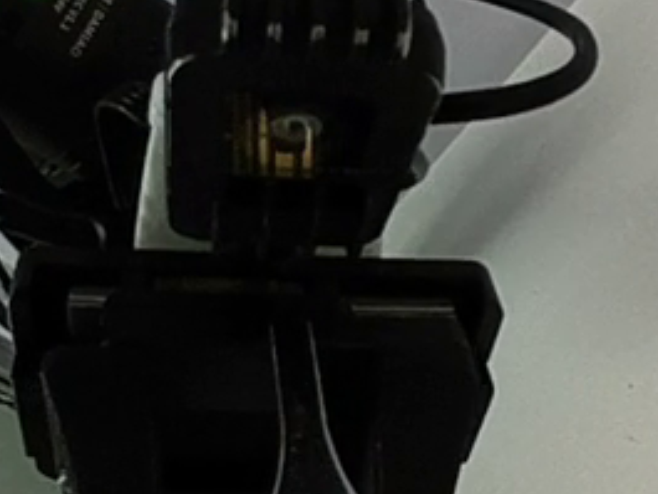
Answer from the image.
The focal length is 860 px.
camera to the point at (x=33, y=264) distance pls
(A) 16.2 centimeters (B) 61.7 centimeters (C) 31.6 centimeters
(A)
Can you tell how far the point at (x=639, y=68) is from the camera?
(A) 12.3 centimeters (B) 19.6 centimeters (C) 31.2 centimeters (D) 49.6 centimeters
(D)
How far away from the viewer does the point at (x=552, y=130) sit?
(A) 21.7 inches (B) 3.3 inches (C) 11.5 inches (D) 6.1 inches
(A)
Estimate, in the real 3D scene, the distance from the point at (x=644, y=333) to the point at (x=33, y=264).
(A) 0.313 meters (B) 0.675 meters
(A)
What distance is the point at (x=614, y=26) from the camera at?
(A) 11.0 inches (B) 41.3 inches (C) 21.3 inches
(C)
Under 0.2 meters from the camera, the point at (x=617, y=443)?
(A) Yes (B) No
(B)
